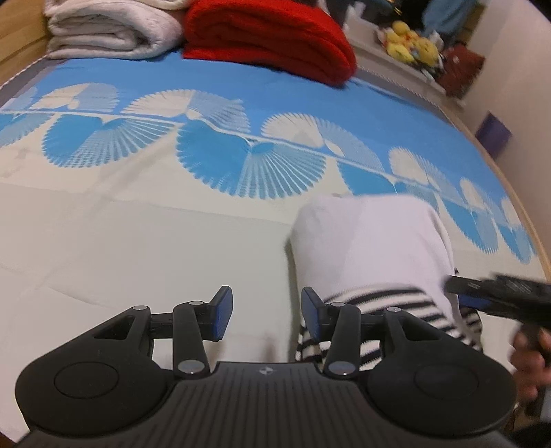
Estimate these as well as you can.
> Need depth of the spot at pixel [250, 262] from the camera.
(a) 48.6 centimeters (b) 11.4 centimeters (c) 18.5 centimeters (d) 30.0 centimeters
(d)
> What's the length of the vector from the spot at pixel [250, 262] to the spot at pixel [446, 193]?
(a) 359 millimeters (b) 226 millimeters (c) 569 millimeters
(c)
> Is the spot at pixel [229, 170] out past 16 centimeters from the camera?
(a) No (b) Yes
(b)
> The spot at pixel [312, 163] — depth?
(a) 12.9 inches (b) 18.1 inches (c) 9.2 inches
(b)
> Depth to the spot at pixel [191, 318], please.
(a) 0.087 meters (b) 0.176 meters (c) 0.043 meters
(a)
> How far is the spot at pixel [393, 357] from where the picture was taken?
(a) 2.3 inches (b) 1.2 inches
(a)
